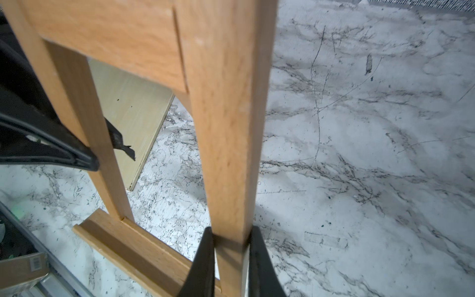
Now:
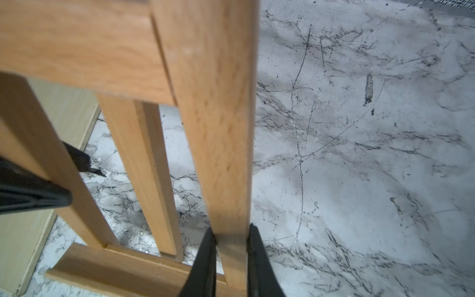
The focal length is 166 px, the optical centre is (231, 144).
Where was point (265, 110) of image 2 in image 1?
[292, 80]
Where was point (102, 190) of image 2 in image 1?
[180, 131]
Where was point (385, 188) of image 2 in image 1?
[381, 127]
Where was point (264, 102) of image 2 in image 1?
[291, 75]
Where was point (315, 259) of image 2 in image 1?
[329, 172]
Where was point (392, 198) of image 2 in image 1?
[387, 133]
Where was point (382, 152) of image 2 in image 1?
[380, 104]
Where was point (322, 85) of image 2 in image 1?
[333, 63]
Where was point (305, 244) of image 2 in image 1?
[321, 163]
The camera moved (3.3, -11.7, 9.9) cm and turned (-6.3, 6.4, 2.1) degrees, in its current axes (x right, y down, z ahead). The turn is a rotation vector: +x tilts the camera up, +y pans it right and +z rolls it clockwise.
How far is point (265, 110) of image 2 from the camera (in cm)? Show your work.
In image 1: (292, 80)
Lens distortion: small, but non-square pixels can throw off triangulation
Depth ≈ 23.5 cm
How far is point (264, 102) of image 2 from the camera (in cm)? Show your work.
In image 1: (291, 75)
Lens distortion: small, but non-square pixels can throw off triangulation
Depth ≈ 23.8 cm
